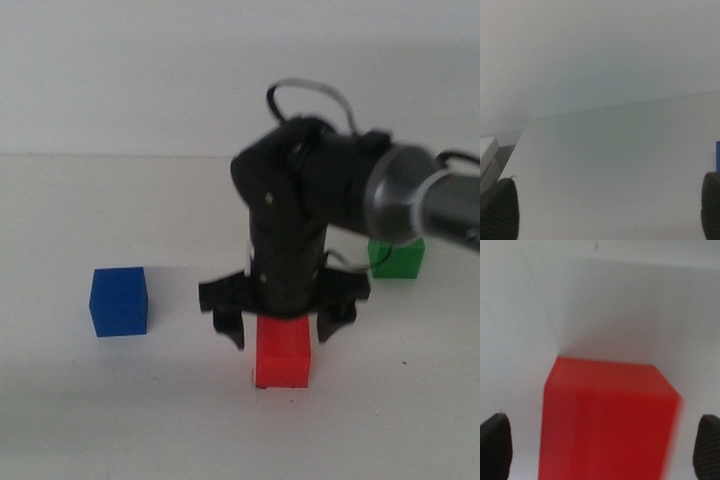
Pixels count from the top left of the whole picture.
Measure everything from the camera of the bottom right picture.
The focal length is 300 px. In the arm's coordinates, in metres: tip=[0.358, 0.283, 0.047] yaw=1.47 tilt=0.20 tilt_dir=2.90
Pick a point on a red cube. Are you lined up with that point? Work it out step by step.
Red cube: at (609, 417)
Where the gripper would land: (599, 442)
Offset right in the image ≈ 0.004 m
Offset up in the image ≈ 0.011 m
Image right, in the arm's axes = (cos(yaw), sin(yaw)) = (cos(1.47), sin(1.47)) = (0.101, 0.995)
Image up, in the arm's axes = (-sin(yaw), cos(yaw)) = (-0.995, 0.101)
Move = offset right · image right + offset up · image up = 0.004 · (0.101, 0.995) + 0.011 · (-0.995, 0.101) = (-0.011, 0.005) m
Target = tip + move = (0.358, 0.283) + (-0.011, 0.005) = (0.347, 0.288) m
Distance to move = √((-0.011)² + 0.005²) = 0.012 m
Lined up (within 0.02 m)? 0.012 < 0.02, so yes
